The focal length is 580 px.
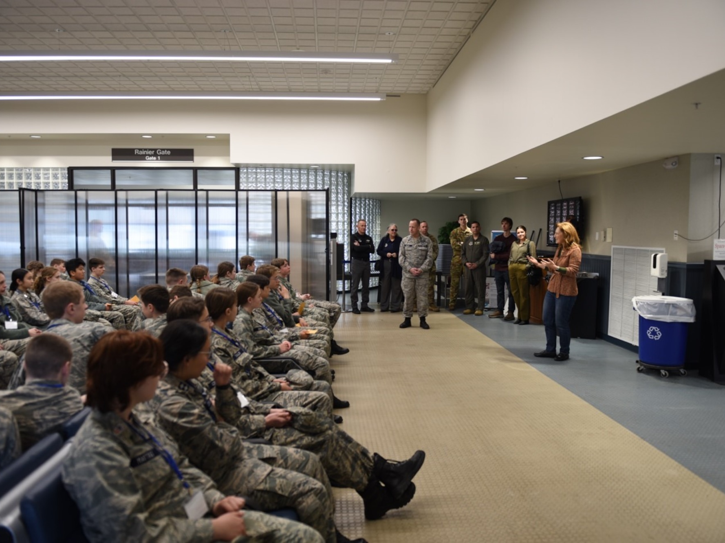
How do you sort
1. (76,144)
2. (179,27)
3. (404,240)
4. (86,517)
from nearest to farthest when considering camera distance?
(86,517) → (179,27) → (404,240) → (76,144)

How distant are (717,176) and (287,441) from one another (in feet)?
18.1

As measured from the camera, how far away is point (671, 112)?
392 cm

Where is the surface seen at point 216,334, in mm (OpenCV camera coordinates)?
(-829, 360, 3276)

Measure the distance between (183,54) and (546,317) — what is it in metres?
5.25

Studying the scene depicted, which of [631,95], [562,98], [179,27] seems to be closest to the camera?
[631,95]

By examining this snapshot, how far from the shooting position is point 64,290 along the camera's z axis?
11.9 feet

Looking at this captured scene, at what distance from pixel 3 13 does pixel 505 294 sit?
8.76m

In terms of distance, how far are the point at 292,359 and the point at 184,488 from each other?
2422mm

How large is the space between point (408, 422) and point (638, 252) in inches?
159

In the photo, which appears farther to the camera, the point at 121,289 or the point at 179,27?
the point at 121,289

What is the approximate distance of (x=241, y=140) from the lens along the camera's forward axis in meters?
11.0

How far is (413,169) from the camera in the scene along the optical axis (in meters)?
11.2

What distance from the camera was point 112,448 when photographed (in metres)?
1.69

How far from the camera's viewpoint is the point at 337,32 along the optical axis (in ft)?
24.8

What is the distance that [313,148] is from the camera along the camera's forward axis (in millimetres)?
10990

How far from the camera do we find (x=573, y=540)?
286 centimetres

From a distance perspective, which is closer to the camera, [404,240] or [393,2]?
[393,2]

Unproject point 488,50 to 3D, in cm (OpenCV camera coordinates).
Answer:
(147, -260, 681)

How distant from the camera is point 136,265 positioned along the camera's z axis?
31.6 ft

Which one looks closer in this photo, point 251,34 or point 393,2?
point 393,2

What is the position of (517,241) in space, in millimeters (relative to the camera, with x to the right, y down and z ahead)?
(2551, -492, 9537)

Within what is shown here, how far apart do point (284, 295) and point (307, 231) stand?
12.6 ft
